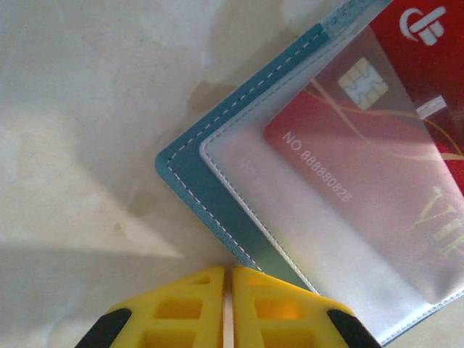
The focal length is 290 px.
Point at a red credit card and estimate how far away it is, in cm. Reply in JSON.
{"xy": [351, 133], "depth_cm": 7.6}
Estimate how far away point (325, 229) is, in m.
0.086
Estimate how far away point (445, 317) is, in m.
0.107
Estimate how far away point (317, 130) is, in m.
0.076
